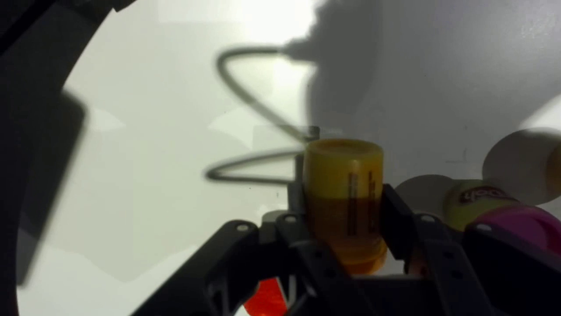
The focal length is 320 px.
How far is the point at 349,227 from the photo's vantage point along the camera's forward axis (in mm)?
148

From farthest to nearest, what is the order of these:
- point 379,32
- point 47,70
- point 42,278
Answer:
1. point 42,278
2. point 47,70
3. point 379,32

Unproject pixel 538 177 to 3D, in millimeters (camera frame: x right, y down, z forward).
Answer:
(162, 11, 203)

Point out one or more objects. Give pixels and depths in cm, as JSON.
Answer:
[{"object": "yellow tub", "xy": [344, 175], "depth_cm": 14.5}]

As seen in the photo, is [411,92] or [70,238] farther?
[70,238]

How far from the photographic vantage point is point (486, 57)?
0.606ft

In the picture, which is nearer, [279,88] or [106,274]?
[279,88]

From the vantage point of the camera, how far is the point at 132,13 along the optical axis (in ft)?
0.681

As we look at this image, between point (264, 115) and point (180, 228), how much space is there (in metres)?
0.118

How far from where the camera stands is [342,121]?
21.0cm

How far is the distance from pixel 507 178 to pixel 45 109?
1.075 feet

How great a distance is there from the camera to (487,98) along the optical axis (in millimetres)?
192

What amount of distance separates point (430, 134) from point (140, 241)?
0.780 ft

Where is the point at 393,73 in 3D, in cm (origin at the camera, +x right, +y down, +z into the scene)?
(6.8, -5.3, 19.5)

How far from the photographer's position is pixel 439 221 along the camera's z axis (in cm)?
12.7

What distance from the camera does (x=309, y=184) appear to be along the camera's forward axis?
0.156 meters

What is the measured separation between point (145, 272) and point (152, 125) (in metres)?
0.135

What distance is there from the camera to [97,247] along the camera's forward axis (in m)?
0.280
